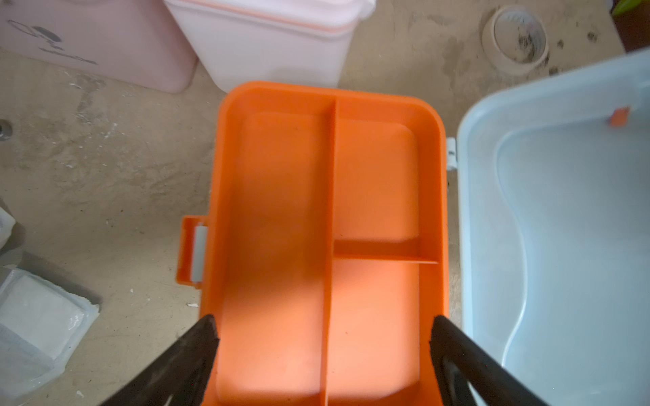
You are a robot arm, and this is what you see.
Q: Could you estimate how far the orange tray at column 323, row 286 is from the fingertips of the gripper?
A: 13.1 centimetres B: 7.1 centimetres
A: B
